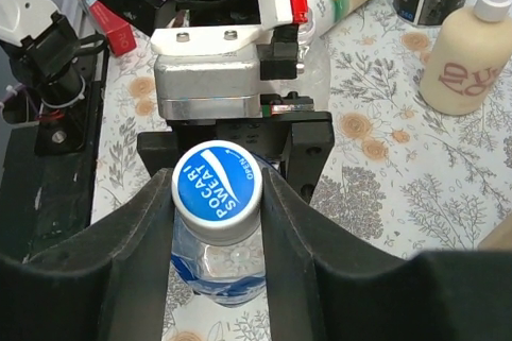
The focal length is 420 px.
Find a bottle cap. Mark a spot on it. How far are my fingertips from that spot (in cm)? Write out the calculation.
Where the fingertips would meet: at (218, 178), depth ≈ 14.9 cm
Bottle cap: at (218, 175), depth ≈ 13.0 cm
Forward = object depth - fingertip depth = 13.0 - 14.9 = -1.9 cm
Right of the fingertips ≈ 0.0 cm
Down from the fingertips ≈ -0.3 cm
Straight-line distance = √(forward² + right² + down²) = √((-1.9)² + 0.0² + (-0.3)²) = 1.9 cm
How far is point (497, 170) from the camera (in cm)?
47.1
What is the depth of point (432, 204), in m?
0.46
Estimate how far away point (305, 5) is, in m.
0.16
